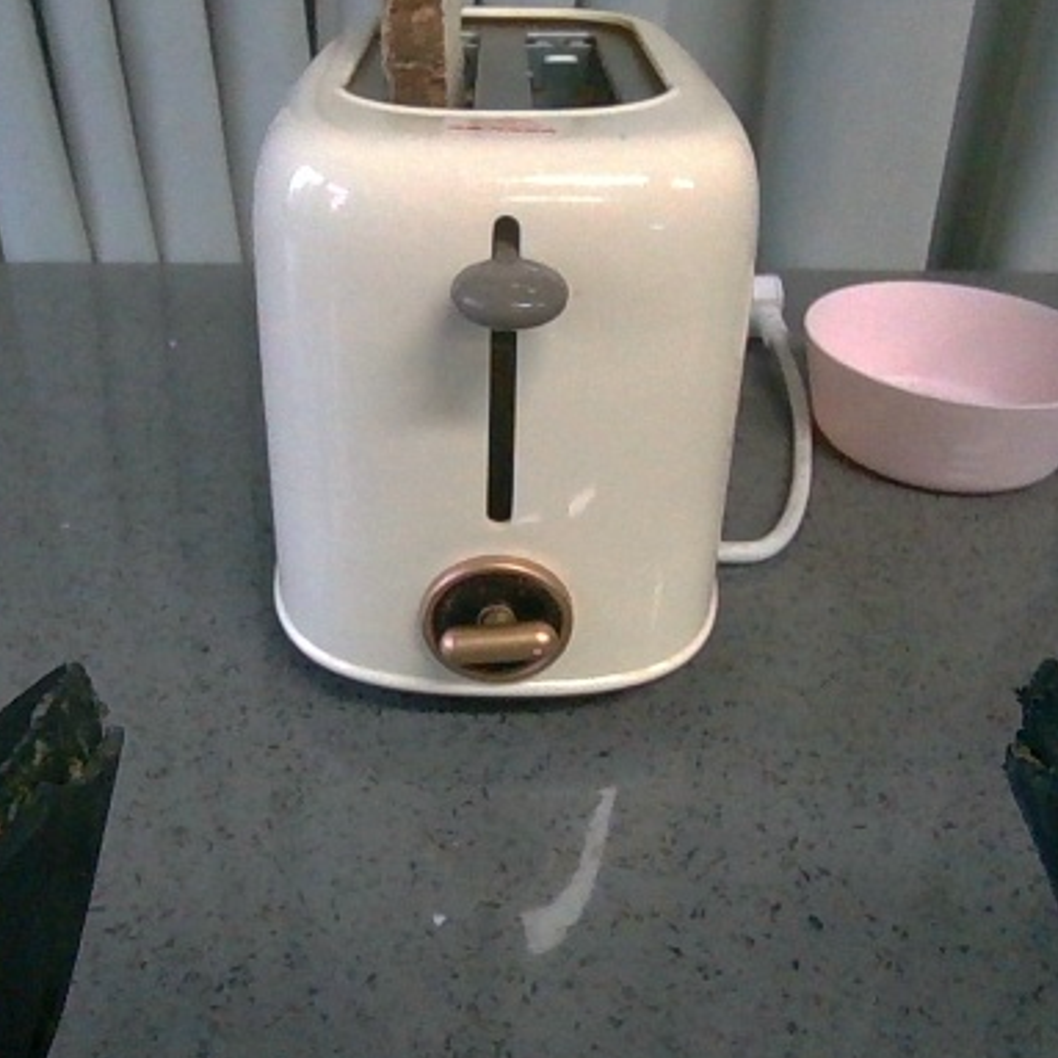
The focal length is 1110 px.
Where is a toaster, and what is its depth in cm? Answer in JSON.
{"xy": [504, 280], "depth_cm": 22.4}
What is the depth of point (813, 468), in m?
0.430
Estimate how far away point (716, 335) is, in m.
0.262
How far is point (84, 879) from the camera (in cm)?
9.3
